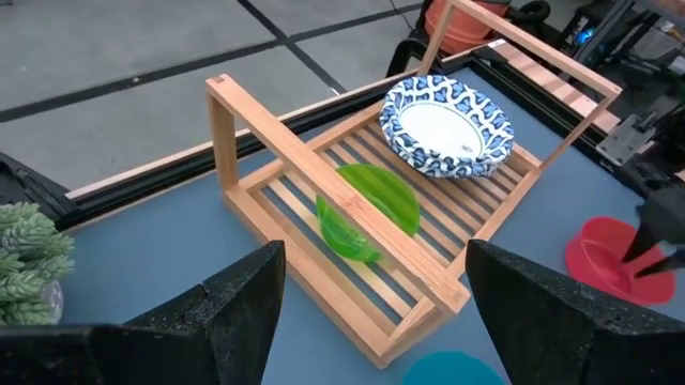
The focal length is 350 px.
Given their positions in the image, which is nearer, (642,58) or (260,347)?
(260,347)

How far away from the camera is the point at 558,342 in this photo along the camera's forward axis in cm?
6.7

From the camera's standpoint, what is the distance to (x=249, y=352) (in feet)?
0.249

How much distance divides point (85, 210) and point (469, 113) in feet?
1.694

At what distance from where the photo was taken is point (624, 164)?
1.956 feet

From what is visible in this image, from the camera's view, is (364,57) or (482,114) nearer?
(482,114)

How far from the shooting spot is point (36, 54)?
1816 mm

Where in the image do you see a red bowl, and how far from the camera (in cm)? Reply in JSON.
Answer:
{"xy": [602, 253], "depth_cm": 46.0}

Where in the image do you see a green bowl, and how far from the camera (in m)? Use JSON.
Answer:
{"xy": [390, 193], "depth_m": 0.423}

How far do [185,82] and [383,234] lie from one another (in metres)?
2.050

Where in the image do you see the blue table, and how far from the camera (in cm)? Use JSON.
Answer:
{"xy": [139, 266], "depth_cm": 34.1}

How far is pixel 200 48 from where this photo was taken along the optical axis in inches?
85.02

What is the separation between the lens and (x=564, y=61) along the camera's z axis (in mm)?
444

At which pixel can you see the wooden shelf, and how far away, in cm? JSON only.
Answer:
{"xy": [366, 211], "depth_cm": 23.7}

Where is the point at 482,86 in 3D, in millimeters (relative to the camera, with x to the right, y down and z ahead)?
(279, -225, 707)

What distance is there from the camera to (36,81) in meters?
1.699

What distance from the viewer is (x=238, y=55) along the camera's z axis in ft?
7.234

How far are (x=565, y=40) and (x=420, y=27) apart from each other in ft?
3.809

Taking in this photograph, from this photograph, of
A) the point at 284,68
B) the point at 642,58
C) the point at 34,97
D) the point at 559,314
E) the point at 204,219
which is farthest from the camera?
the point at 642,58

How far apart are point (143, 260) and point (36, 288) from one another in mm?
111

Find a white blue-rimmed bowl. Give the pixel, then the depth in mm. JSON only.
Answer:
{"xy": [446, 122], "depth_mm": 539}

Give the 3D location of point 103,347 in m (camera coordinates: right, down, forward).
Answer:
(-0.026, 0.016, 0.036)
